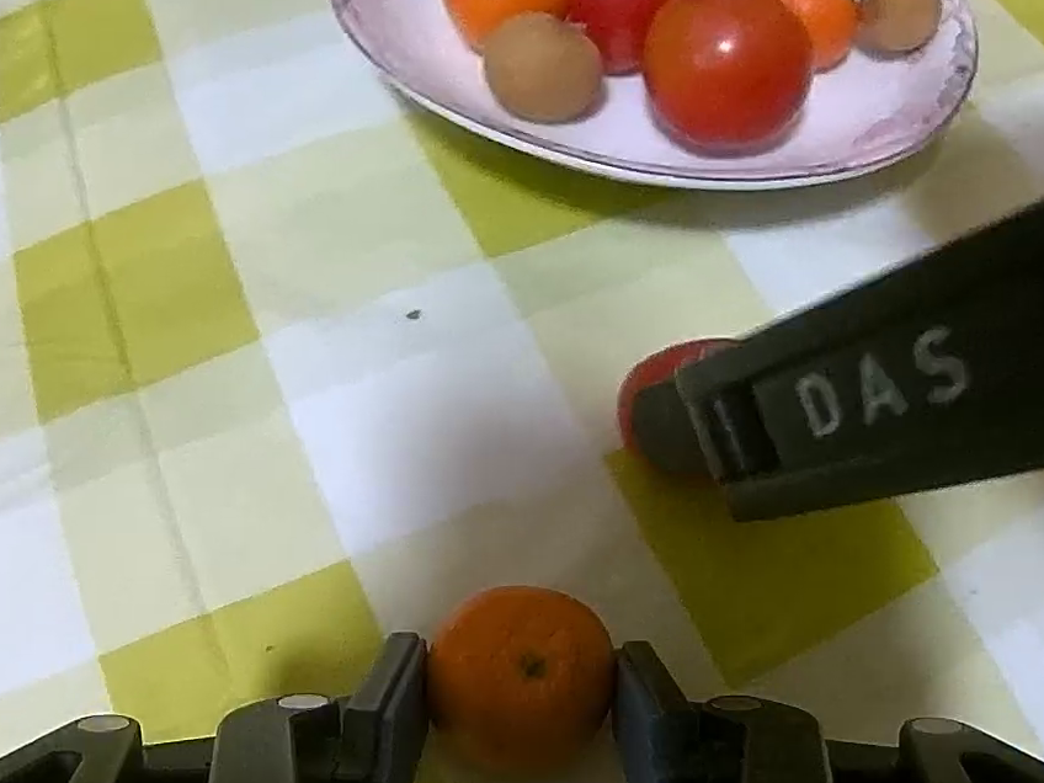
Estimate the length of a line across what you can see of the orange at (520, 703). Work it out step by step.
Real size: about 3.0 cm
Opposite edges: (520, 586), (520, 773)
Apparent size = 773 - 586 = 187 px
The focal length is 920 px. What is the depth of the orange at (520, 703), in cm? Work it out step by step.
Depth = focal length * real size / apparent size = 920 * 3.0 / 187 = 14.8 cm
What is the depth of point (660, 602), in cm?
17.8
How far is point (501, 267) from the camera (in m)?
0.213
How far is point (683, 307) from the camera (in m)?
0.210
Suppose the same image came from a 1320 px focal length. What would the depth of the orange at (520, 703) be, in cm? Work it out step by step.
Depth = focal length * real size / apparent size = 1320 * 3.0 / 187 = 21.2 cm
